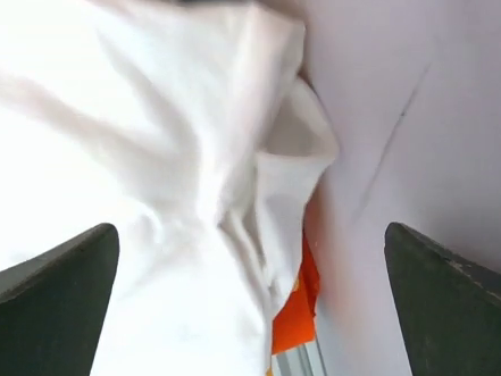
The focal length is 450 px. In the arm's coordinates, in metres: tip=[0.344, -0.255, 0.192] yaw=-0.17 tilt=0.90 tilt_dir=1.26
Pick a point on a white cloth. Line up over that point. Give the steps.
White cloth: pixel (69, 105)
Going straight down, the gripper lands at: (226, 216)
Gap right in the picture: about -0.073 m
Gap up in the picture: about 0.052 m
Picture right, in the arm's axes = (cos(yaw), sin(yaw)) = (cos(-0.17), sin(-0.17)) = (0.986, -0.169)
Picture up, in the arm's axes = (-sin(yaw), cos(yaw)) = (0.169, 0.986)
Move = gap right * picture right + gap up * picture up = -0.073 * (0.986, -0.169) + 0.052 * (0.169, 0.986) = (-0.063, 0.064) m
Goal = tip + move = (0.344, -0.255) + (-0.063, 0.064) = (0.281, -0.191) m
Length of the move = sqrt((-0.063)^2 + 0.064^2) = 0.090 m
Lined up before the move (within 0.02 m)? 0.090 >= 0.02, so no
